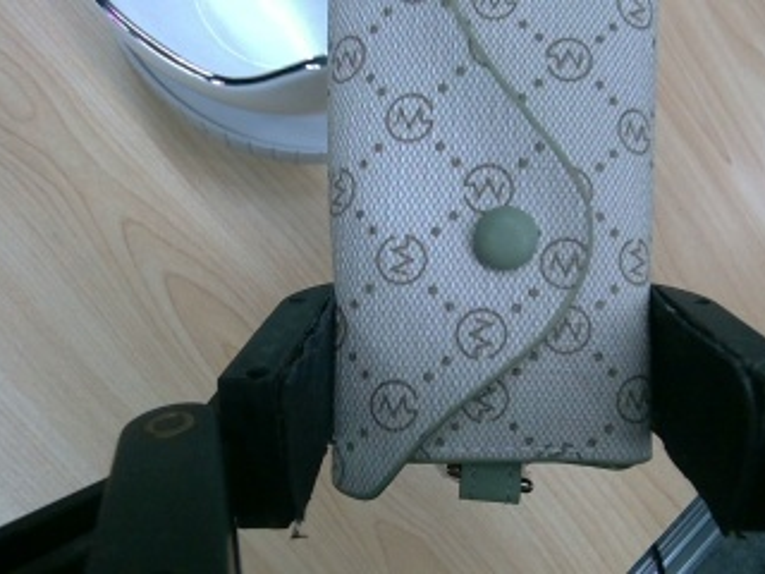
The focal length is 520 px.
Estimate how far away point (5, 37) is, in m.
0.21
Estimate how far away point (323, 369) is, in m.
0.08
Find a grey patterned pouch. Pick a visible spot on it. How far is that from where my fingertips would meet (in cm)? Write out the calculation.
Where the fingertips would meet: pixel (487, 316), depth ≈ 11.2 cm
Grey patterned pouch: pixel (491, 240), depth ≈ 8.4 cm
Forward = object depth - fingertip depth = 8.4 - 11.2 = -2.8 cm
Right of the fingertips ≈ -0.2 cm
Down from the fingertips ≈ -1.4 cm
Distance = sqrt(forward^2 + right^2 + down^2) = sqrt((-2.8)^2 + (-0.2)^2 + (-1.4)^2) = 3.1 cm
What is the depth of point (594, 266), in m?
0.09
